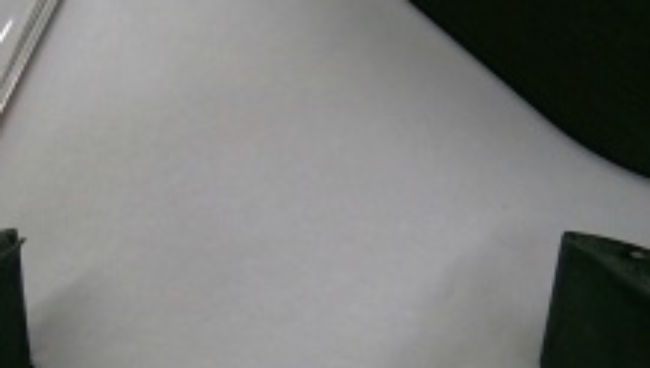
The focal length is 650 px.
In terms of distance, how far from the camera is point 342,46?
0.141 m

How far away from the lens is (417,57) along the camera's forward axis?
14.2 centimetres

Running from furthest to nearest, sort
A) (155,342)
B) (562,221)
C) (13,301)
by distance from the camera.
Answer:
(562,221) > (155,342) > (13,301)

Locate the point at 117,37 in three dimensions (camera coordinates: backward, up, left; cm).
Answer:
(-13.6, 3.2, 4.5)

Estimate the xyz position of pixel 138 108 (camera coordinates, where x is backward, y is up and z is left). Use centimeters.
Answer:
(-12.7, 1.5, 3.8)

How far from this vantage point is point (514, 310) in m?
0.115

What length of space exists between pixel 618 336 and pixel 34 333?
86 mm

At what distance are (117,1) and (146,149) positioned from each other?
40 millimetres

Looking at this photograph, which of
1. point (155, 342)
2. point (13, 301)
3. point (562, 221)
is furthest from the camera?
point (562, 221)

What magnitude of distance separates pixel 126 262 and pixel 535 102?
8.5 centimetres

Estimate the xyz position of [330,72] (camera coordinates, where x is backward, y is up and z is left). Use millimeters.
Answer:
(-137, 23, -1)

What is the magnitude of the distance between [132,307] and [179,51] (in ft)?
0.188

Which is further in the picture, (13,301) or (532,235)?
(532,235)

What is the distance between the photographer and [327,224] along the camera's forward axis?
119 mm

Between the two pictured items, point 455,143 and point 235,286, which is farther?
point 455,143

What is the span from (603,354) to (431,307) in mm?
33

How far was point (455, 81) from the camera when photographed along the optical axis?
0.139 m

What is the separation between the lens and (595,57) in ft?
0.392

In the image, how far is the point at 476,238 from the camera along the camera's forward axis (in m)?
0.121

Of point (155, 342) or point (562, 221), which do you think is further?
point (562, 221)

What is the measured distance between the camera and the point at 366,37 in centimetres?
14.3

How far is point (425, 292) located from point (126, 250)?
53 mm

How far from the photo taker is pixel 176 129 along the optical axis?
0.125 m
